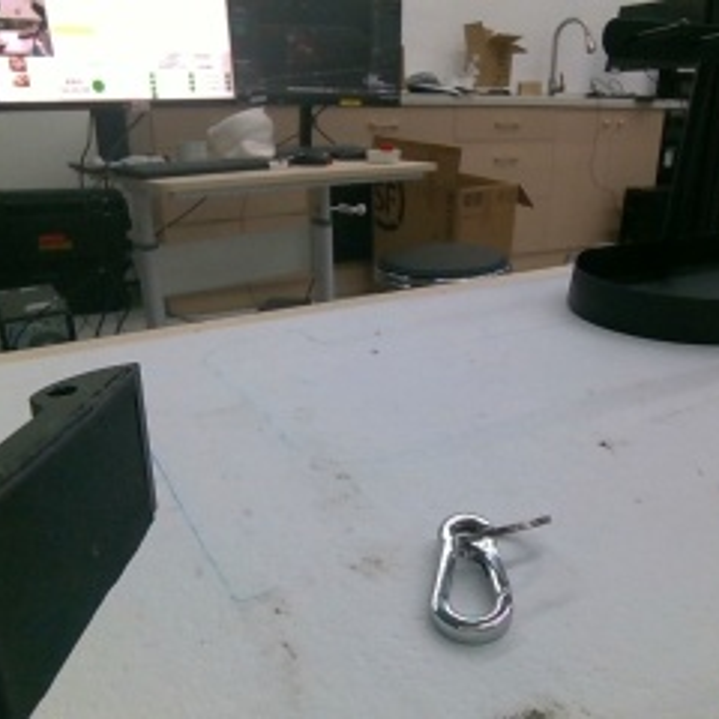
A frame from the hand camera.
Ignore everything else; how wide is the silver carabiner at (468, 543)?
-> 2.2cm
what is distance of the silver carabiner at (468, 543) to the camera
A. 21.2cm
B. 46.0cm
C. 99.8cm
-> A
